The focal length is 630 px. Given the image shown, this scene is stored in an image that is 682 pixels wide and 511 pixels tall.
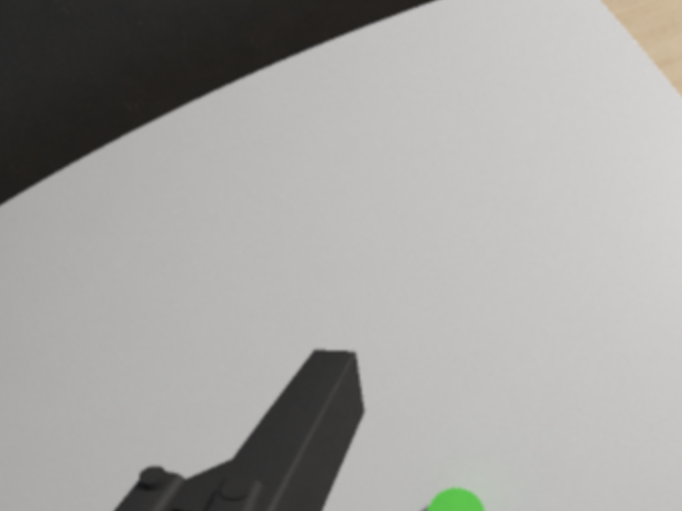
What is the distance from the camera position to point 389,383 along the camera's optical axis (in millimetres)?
446

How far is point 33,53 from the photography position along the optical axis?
558 mm

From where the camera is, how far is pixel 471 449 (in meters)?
0.415

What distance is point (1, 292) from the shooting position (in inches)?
21.74

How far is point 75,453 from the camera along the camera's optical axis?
18.70 inches

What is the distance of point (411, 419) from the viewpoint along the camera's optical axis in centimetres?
43.2

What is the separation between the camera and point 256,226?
1.705 ft

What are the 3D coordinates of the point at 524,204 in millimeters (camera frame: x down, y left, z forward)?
(-41, -143, 479)

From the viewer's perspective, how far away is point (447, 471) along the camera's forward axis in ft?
1.353

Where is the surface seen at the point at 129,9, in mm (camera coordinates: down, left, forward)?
(-228, 216, 563)

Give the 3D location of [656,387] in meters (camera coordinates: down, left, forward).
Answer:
(0.097, -0.220, 0.401)

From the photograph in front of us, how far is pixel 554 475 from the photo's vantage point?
395 mm
